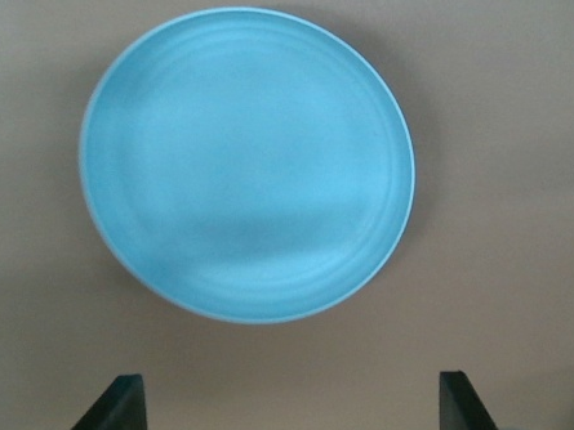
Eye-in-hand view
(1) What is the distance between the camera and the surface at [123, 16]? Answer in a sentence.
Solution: The depth of the surface at [123, 16] is 29.1 centimetres.
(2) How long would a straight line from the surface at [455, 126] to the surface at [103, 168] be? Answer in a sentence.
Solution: Taking depth into account, the surface at [455, 126] and the surface at [103, 168] are 22.1 centimetres apart.
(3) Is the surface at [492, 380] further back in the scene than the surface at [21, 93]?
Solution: yes
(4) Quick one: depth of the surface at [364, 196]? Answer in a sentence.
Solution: Looking through the camera, the surface at [364, 196] is about 31.8 centimetres away.
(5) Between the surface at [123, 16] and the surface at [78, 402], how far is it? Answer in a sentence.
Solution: distance from the surface at [78, 402] to the surface at [123, 16] is roughly 29.6 centimetres
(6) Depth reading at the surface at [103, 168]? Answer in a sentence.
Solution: The surface at [103, 168] lies at roughly 32.2 centimetres from the camera.
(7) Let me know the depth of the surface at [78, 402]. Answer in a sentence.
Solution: The camera's distance to the surface at [78, 402] comes out to 40.9 centimetres.
